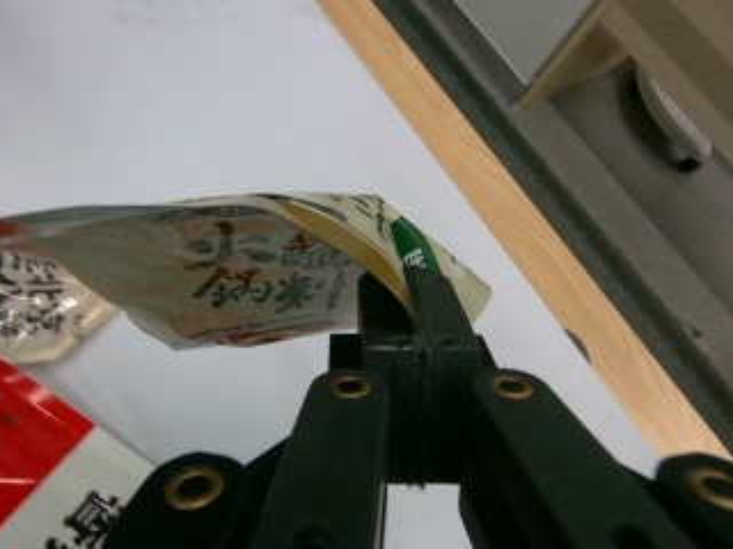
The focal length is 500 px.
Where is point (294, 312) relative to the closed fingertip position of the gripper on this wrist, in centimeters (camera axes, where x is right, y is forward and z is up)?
(-2.9, 4.5, -0.6)

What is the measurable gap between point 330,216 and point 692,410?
0.476 metres

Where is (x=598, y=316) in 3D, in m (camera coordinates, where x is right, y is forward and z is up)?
(0.212, 0.458, -0.039)

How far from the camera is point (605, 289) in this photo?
4.309 feet

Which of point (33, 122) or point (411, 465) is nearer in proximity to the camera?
point (411, 465)

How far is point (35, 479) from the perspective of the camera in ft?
0.784

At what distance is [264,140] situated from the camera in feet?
1.283

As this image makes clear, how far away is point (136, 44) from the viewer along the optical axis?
1.275ft

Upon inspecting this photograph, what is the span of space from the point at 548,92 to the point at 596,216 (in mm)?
427

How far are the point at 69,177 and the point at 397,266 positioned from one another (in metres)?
0.304

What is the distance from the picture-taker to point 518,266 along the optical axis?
1.476 feet

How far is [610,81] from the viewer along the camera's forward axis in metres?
1.736

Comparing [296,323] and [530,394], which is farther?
[296,323]

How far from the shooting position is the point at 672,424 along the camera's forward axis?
0.434 m

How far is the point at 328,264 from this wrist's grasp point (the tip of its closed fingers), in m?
0.029

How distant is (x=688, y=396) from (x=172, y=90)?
53.91 inches

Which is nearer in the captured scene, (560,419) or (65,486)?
(560,419)

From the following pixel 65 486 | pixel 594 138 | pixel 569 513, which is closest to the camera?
pixel 569 513

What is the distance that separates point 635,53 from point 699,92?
0.598 feet

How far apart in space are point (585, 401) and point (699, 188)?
5.251 ft

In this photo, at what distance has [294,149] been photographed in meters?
0.397

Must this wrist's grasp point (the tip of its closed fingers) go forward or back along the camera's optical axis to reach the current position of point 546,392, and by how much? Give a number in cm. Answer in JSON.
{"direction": "back", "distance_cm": 4.1}

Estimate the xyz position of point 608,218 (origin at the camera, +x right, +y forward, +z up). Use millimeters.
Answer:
(690, 1433, 161)

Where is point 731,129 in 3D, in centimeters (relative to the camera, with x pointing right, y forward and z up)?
(84.2, 115.6, 33.6)

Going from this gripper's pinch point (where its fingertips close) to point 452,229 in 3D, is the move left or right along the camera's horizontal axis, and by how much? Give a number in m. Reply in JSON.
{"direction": "right", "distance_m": 0.065}

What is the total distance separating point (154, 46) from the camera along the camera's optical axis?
0.394 m

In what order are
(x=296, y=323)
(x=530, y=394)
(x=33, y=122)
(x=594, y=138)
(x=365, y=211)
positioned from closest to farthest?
1. (x=530, y=394)
2. (x=365, y=211)
3. (x=296, y=323)
4. (x=33, y=122)
5. (x=594, y=138)
